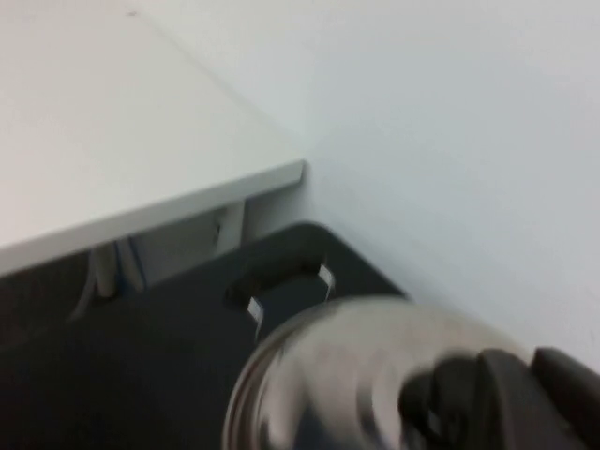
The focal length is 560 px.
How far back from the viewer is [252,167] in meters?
0.608

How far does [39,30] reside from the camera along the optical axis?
71.8cm

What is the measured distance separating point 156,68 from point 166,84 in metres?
0.036

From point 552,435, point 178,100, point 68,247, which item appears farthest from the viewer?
point 178,100

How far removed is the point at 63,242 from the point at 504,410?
1.470ft

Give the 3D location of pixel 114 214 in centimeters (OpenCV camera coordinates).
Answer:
(-15.8, -1.5, 50.6)

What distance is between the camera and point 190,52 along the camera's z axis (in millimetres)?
762

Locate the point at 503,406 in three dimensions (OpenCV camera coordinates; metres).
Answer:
(0.034, 0.028, 0.091)

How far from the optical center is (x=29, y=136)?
56.7 cm

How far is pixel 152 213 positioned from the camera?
53.4cm

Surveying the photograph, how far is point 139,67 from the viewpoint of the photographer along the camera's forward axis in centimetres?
70.3

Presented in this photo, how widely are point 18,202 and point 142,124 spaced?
0.174 metres

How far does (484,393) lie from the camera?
0.106 metres

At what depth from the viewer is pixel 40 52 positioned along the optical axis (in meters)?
0.682

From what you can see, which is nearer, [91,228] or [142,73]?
[91,228]

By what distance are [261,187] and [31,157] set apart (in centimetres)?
22.8

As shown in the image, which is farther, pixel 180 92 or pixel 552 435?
pixel 180 92

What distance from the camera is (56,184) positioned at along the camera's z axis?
524mm

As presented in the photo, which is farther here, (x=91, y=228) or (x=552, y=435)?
(x=91, y=228)

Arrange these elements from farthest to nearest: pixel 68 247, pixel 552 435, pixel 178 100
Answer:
1. pixel 178 100
2. pixel 68 247
3. pixel 552 435

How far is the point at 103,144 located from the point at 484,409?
0.543 metres

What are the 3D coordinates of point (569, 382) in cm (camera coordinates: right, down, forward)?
(4.9, 2.7, 10.0)

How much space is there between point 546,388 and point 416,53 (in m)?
0.408
